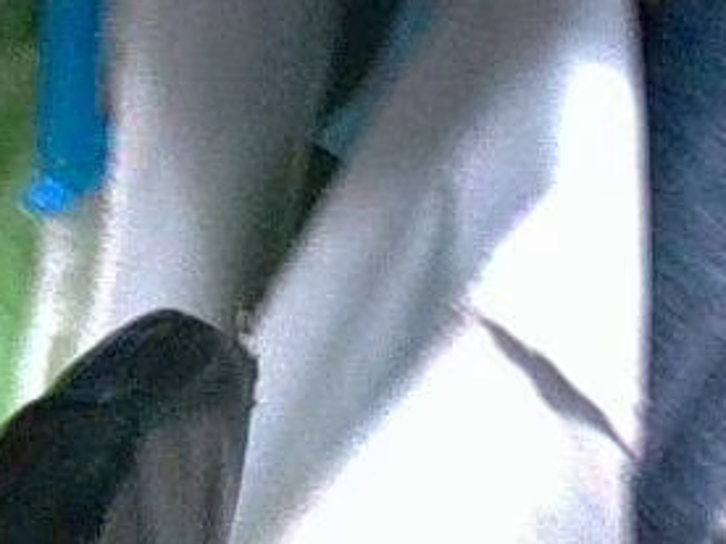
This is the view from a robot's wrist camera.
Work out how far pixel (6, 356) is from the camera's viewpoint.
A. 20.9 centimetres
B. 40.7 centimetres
A
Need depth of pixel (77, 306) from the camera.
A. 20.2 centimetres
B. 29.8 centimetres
A
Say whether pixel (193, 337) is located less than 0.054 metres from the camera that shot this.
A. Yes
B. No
B
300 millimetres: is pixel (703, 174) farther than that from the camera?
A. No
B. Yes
A
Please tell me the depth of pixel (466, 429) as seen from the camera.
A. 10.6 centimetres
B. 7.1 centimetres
A
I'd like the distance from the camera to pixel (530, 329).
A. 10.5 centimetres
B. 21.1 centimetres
A
